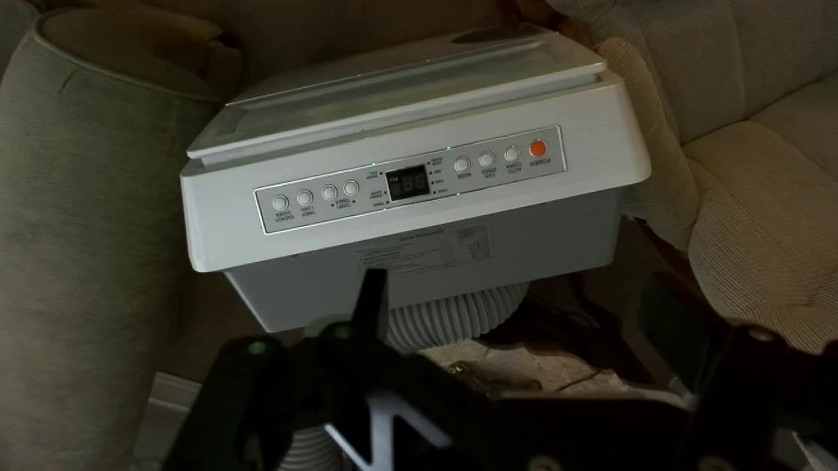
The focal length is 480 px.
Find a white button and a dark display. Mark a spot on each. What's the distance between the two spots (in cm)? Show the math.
White button: at (350, 187), depth: about 48.6 cm
Dark display: at (408, 178), depth: about 48.5 cm
Gap across the image: about 6.0 cm
Depth gap = 48.6 - 48.5 = 0.1 cm
Total distance = sqrt(gap across the image^2 + depth gap^2) = sqrt(6.0^2 + 0.1^2) = 6.0 cm
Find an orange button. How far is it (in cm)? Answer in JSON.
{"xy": [537, 148], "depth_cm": 47.9}
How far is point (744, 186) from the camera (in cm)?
75.2
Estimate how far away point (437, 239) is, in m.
0.527
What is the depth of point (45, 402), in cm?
71.8
